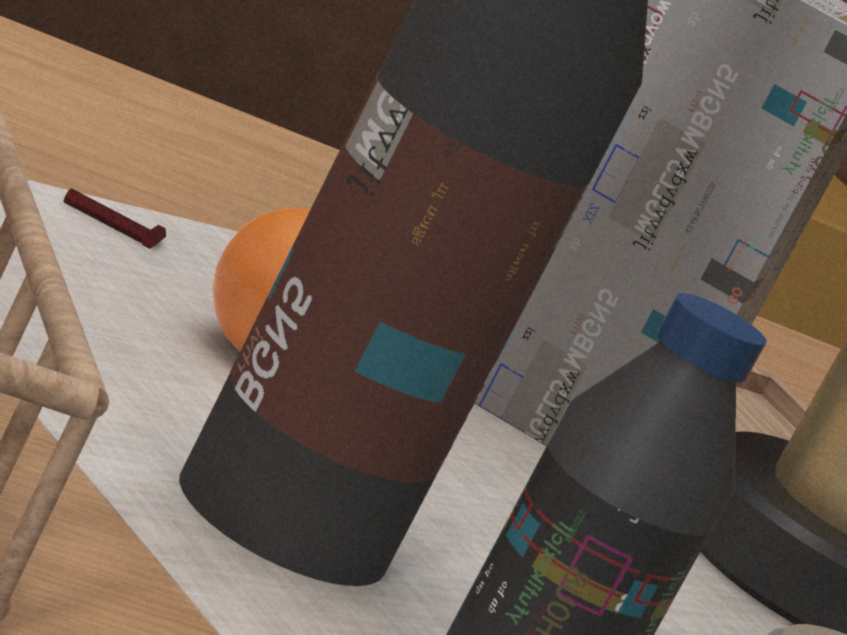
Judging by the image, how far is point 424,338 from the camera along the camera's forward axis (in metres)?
0.889

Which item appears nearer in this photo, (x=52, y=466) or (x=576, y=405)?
(x=52, y=466)

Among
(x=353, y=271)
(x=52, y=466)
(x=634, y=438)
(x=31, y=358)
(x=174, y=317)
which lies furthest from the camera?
(x=174, y=317)

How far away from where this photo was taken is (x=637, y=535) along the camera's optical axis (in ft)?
2.736

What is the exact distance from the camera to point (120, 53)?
150.26 inches

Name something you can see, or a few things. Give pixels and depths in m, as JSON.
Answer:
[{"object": "bottle", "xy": [623, 489], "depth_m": 0.831}]

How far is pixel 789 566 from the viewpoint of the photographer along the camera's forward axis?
1.093 m

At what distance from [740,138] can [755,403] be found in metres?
0.275

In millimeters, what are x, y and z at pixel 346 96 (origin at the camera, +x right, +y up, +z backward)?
(-100, 289, -3720)

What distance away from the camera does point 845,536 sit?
110.9cm

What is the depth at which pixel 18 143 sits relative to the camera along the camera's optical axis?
1201 millimetres

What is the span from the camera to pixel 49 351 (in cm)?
79.3

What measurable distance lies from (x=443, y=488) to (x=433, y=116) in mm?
219

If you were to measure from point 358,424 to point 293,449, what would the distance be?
23 millimetres

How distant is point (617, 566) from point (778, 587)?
27.2 centimetres

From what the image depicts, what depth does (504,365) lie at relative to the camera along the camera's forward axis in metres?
1.158

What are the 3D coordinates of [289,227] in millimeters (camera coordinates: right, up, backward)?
(-50, 33, -1059)

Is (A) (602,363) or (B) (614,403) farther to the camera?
(A) (602,363)
